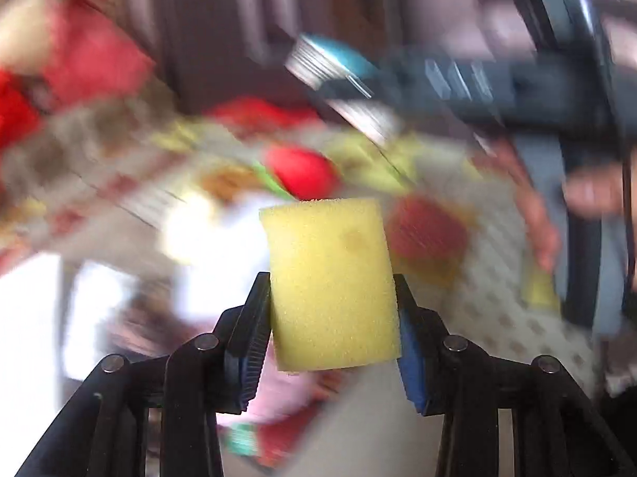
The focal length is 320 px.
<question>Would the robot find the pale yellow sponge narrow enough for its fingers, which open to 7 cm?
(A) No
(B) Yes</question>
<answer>B</answer>
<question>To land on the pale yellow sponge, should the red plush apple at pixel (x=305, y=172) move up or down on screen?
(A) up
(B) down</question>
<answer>B</answer>
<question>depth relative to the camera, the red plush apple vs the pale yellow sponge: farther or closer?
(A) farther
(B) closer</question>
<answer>A</answer>
